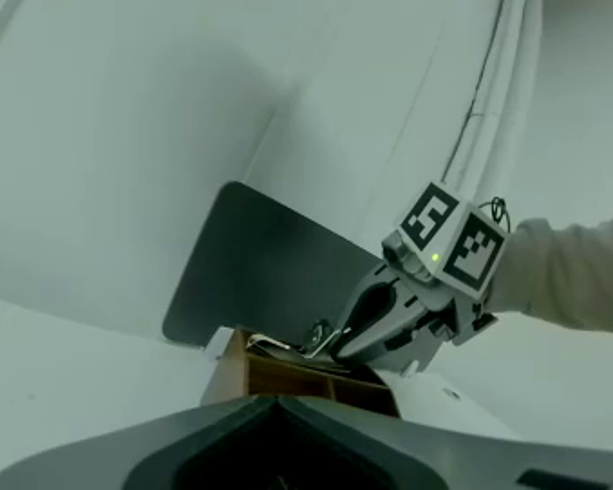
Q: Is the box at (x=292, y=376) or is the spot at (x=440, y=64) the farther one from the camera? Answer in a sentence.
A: The spot at (x=440, y=64) is further away.
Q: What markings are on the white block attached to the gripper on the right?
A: It has black and white square marker patterns on its faces.
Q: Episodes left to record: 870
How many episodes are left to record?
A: 870 episodes
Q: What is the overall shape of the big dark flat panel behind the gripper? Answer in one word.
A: Rectangular
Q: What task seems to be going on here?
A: Handling items in a wooden organizer
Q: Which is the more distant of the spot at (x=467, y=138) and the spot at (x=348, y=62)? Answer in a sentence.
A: The more distant is the spot at (x=467, y=138).
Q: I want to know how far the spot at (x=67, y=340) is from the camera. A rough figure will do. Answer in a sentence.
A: I'd say 24 centimeters.
